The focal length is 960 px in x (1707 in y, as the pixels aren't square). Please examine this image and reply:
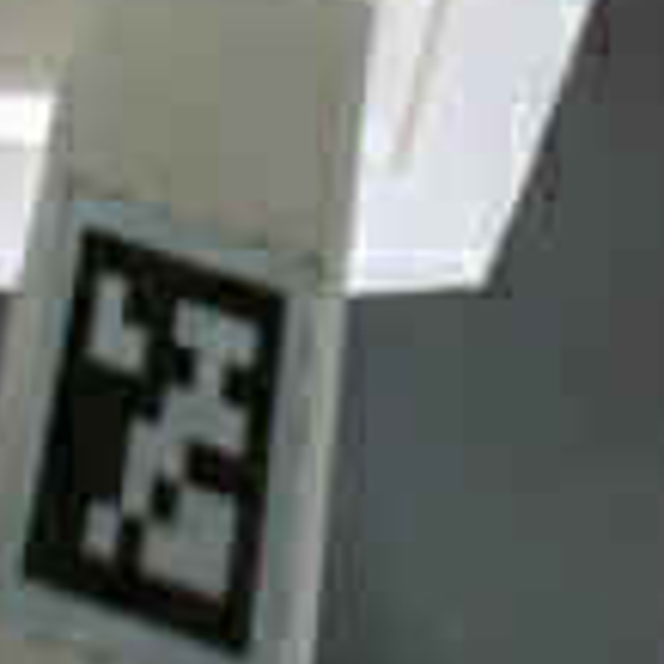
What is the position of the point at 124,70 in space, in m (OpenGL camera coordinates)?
(-0.021, 0.015, -0.096)

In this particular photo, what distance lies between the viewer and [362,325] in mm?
223

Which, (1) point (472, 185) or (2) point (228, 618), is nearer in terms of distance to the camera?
(2) point (228, 618)

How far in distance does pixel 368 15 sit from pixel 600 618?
0.244m

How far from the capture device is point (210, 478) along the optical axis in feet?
0.286

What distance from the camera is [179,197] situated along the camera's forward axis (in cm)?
9.3

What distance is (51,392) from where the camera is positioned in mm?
87

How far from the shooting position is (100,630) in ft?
0.270

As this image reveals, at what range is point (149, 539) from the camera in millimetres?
85

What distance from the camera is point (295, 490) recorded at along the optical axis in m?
0.088

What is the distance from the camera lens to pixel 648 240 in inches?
8.71

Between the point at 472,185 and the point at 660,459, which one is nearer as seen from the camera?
the point at 472,185

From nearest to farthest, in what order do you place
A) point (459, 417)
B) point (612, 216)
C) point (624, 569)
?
point (612, 216), point (459, 417), point (624, 569)

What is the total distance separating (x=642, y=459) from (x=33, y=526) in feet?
0.715

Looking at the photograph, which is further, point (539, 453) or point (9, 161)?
point (539, 453)

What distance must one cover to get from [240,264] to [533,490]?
193mm

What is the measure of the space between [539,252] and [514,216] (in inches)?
0.43

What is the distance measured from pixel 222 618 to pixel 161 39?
0.034 metres

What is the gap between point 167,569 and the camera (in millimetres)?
85

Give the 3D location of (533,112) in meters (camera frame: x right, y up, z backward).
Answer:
(0.030, 0.019, -0.147)

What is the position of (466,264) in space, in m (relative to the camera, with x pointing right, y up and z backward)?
(0.022, 0.006, -0.165)

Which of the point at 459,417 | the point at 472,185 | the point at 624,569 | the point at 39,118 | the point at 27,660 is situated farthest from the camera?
the point at 624,569

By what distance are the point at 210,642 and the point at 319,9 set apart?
1.55 inches
